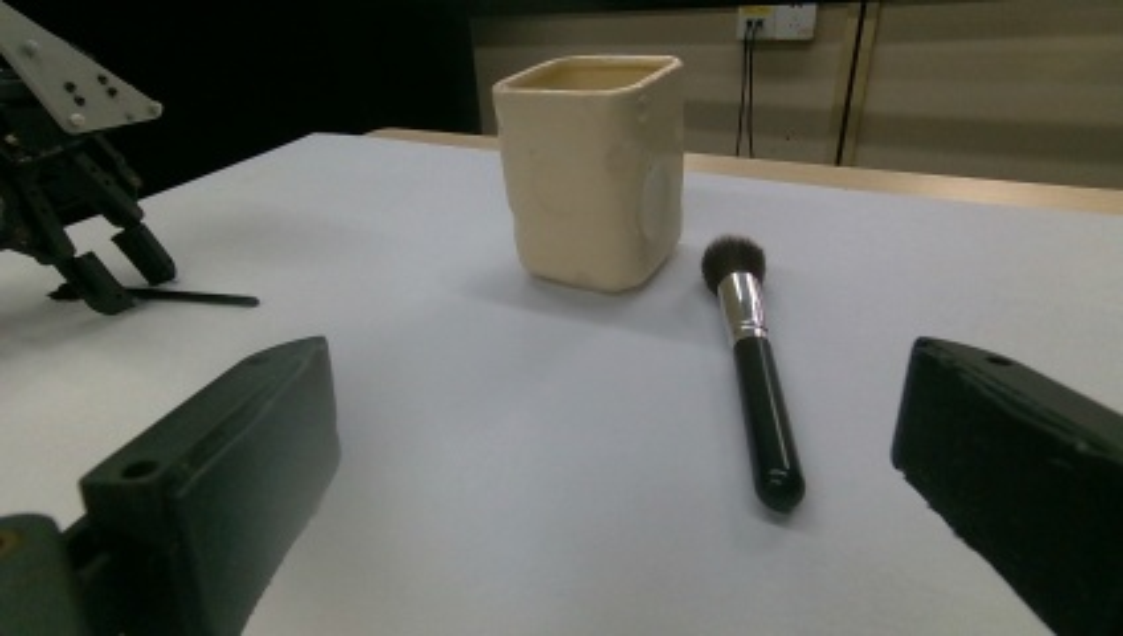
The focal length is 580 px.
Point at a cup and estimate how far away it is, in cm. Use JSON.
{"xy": [591, 107], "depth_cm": 25.7}
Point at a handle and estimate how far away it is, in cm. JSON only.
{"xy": [777, 475], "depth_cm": 18.9}
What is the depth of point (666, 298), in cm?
31.1
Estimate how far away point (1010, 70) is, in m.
1.150
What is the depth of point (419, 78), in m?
1.336
